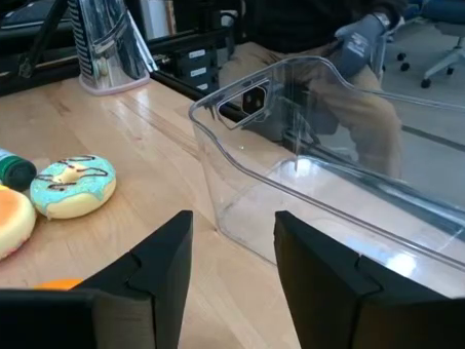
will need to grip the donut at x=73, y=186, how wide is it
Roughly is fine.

8 centimeters.

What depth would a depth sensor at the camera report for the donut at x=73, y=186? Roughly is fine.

32 centimeters.

